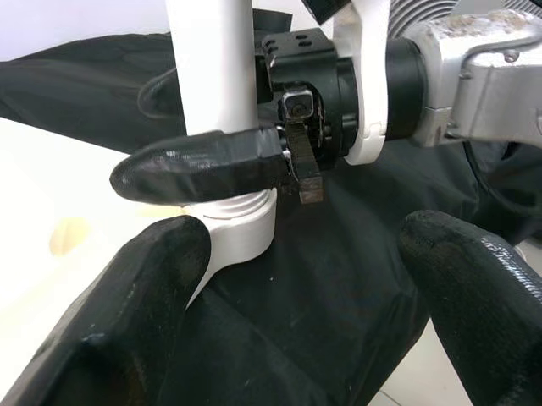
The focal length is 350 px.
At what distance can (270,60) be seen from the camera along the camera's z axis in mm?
138

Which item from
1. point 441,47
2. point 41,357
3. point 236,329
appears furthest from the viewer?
point 236,329

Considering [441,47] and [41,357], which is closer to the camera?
[41,357]

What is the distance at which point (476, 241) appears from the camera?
72 millimetres

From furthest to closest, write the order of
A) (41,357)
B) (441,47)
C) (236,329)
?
(236,329), (441,47), (41,357)

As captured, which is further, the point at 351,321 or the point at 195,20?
the point at 351,321

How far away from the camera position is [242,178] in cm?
12.8

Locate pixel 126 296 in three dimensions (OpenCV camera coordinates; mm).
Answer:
(-26, 17, 60)

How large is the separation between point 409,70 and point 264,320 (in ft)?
0.492

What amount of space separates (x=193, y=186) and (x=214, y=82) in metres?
0.047

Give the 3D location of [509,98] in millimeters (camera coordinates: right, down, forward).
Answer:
(93, -41, 135)

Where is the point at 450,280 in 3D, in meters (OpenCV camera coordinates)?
(0.038, 0.017, 0.074)

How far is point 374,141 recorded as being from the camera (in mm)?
142

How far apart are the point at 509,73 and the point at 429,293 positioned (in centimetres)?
9.9

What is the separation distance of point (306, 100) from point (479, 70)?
0.069 m

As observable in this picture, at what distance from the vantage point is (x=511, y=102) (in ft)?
0.445

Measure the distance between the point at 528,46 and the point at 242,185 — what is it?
12.2 centimetres

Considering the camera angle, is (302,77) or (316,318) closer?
(302,77)

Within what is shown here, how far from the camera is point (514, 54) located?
0.427ft

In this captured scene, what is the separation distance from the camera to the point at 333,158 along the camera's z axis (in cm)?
14.9

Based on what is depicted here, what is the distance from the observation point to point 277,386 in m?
0.172

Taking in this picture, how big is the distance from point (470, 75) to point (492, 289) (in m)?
0.104

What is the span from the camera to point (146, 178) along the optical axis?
12.5 centimetres
